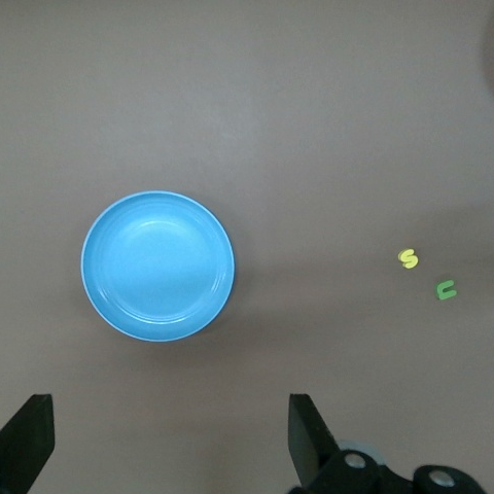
The displacement from the fingertips to the blue plate at pixel (x=156, y=265) in the end-effector frame is 1.8 inches left, 0.5 inches up and 14.6 inches forward.
